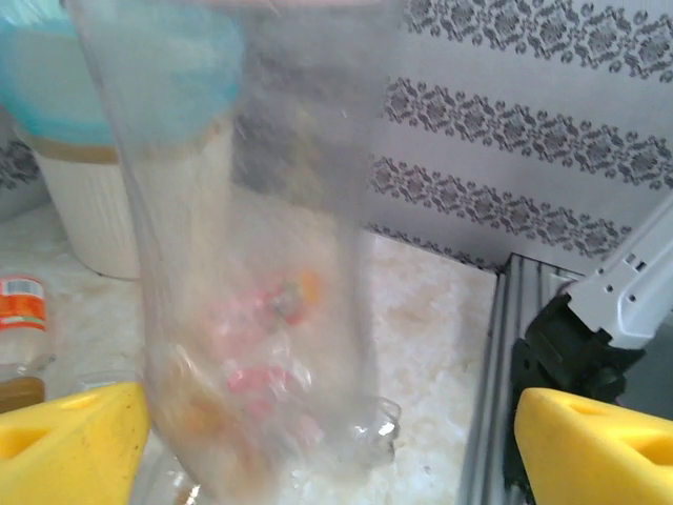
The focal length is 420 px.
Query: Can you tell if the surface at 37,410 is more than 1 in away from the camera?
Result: yes
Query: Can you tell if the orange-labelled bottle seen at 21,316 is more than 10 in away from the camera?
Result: yes
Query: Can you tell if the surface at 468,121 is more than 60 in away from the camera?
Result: no
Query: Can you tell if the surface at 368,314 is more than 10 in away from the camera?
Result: yes
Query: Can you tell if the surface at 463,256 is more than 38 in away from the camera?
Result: no
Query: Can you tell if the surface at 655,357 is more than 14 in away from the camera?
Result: yes
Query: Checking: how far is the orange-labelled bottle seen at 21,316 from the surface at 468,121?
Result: 24.7 in
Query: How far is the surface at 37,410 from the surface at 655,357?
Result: 28.1 in
